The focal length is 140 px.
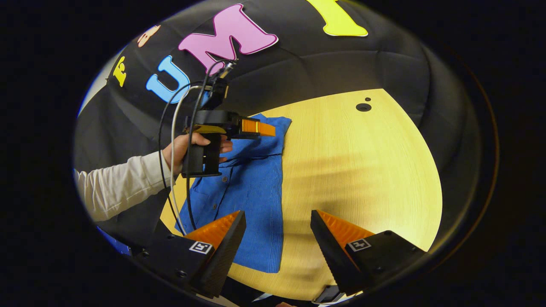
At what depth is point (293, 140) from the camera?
414mm

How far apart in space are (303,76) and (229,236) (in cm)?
55.4

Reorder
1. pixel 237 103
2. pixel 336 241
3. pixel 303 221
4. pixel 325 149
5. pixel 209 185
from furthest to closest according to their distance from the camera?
pixel 237 103, pixel 209 185, pixel 325 149, pixel 303 221, pixel 336 241

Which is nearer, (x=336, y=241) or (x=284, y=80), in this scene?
(x=336, y=241)

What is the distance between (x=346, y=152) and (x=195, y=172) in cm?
33.7

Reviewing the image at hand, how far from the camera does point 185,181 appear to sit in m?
0.584

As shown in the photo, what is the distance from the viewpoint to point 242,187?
1.225 feet

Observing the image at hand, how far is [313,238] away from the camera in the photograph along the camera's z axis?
8.18 inches

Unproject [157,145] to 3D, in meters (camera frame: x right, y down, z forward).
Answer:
(-0.812, -0.089, 0.685)

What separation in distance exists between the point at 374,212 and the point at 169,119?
1173 millimetres

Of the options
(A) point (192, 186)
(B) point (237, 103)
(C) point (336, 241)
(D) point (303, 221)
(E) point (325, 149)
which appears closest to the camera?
(C) point (336, 241)

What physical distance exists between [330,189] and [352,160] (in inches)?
3.74

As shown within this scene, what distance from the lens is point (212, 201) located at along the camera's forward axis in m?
0.392

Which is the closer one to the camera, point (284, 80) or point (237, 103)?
point (284, 80)

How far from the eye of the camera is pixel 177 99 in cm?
56.8

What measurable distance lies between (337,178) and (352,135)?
151mm

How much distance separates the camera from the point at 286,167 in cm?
35.7

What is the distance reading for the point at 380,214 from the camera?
0.577 ft

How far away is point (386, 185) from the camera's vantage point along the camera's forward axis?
0.668ft

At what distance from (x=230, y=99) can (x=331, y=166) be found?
22.55 inches

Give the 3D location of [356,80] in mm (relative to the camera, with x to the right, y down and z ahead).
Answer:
(321, -335, 377)

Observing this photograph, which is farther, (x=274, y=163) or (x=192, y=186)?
(x=192, y=186)

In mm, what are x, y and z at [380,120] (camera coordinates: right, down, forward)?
(322, -125, 304)
